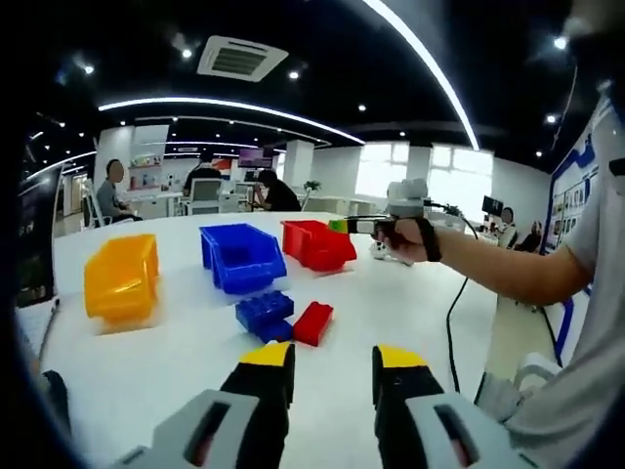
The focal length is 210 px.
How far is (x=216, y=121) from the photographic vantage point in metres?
3.823

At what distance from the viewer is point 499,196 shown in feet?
9.767

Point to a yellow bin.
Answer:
[122,281]

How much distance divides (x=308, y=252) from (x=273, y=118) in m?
5.047

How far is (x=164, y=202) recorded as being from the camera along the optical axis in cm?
226.1

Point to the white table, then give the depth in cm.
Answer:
[410,303], 33.8 cm

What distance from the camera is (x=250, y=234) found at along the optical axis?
40.7cm

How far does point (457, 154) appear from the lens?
136.92 inches

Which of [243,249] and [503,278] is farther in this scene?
[243,249]

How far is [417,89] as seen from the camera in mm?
2133

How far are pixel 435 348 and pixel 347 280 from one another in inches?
8.65

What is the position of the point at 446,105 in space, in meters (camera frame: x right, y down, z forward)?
(1.940, -2.387, 2.276)

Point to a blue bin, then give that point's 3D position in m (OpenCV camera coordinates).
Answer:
[242, 256], at (-0.181, 0.009, 0.416)

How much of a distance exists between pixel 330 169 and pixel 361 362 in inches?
236.14

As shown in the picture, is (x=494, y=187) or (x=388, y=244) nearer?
(x=388, y=244)

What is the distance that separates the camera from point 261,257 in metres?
0.380

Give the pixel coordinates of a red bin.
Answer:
[319, 243]

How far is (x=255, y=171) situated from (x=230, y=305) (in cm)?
338.7

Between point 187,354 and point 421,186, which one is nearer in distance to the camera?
point 187,354

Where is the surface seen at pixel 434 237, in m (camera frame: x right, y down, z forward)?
(0.174, -0.023, 0.303)

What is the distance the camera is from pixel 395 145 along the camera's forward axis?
14.618 feet
